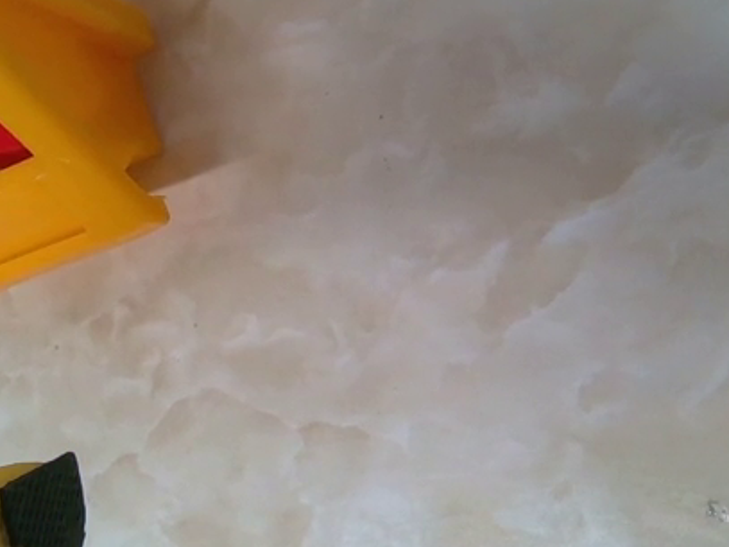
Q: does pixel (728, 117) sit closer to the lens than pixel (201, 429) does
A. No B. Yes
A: B
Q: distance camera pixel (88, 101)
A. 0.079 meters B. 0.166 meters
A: B
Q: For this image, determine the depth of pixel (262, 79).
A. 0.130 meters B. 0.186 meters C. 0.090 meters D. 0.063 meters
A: B
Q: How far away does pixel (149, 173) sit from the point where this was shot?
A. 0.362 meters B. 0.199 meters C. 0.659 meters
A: B
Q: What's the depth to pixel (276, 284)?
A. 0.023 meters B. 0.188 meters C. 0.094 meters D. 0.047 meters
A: B
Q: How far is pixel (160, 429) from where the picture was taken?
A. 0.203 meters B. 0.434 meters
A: A
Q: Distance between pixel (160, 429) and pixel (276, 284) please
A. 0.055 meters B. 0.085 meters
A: A
